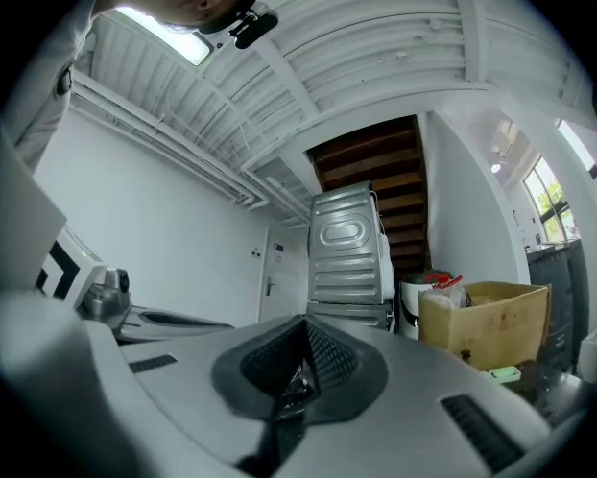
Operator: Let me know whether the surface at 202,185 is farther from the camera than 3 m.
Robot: No.
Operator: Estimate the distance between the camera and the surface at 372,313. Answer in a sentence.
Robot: From where the picture was taken, the surface at 372,313 is about 0.69 m away.
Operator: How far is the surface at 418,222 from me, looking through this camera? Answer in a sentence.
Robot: The picture puts the surface at 418,222 at a depth of 1.57 m.
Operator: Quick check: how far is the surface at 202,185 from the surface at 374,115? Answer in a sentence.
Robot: The direct distance between the surface at 202,185 and the surface at 374,115 works out to 2.23 m.
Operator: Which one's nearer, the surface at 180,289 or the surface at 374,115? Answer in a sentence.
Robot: Comparing how far the surface at 180,289 and the surface at 374,115 are from the camera, the nearer is the surface at 374,115.
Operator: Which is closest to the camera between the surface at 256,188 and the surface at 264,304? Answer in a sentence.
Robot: Of the surface at 256,188 and the surface at 264,304, the camera is closer to the surface at 256,188.
